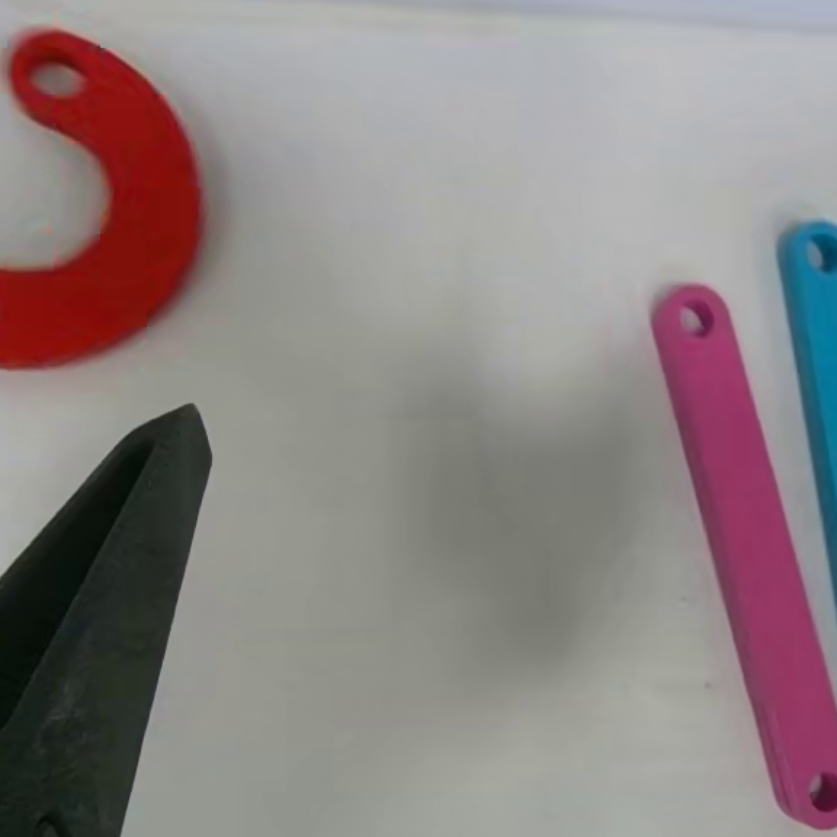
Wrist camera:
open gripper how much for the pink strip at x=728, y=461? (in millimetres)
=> 18 mm.
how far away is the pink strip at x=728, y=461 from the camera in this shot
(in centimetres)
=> 21.3 cm.
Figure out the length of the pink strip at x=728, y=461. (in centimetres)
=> 12.6 cm.
